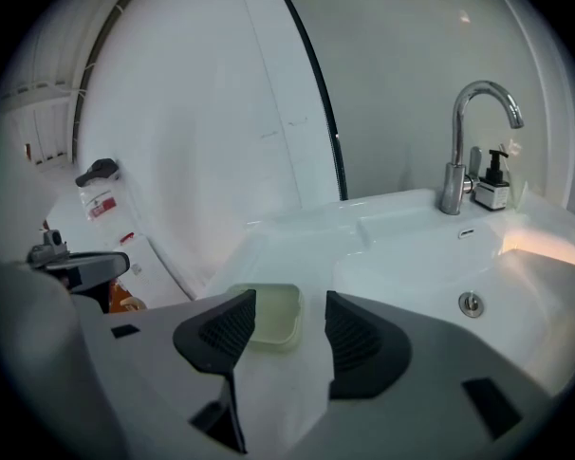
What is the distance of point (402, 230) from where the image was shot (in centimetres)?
23.6

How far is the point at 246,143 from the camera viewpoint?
312 millimetres

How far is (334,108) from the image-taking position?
32.8 centimetres

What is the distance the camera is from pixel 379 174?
0.386 metres

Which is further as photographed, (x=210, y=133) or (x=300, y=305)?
(x=210, y=133)

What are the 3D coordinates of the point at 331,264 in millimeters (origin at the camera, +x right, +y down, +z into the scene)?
(78, 61, 244)

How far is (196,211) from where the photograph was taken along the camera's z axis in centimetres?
46.7

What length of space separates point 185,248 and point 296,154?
2.142 feet

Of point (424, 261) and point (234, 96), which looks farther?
point (234, 96)

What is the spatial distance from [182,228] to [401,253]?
0.730 metres

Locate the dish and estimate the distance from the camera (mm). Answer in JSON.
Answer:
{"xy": [276, 319], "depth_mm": 169}

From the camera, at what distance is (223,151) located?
0.335 m

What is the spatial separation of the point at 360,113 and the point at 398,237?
0.369 m

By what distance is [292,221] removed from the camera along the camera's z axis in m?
0.352

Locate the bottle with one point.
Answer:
(492, 186)

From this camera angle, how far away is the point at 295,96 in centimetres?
23.3

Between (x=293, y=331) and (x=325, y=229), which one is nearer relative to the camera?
(x=293, y=331)

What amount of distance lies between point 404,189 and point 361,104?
30.1 centimetres

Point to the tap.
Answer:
(458, 143)

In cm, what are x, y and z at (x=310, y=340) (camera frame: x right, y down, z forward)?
(2.5, 12.6, 13.9)
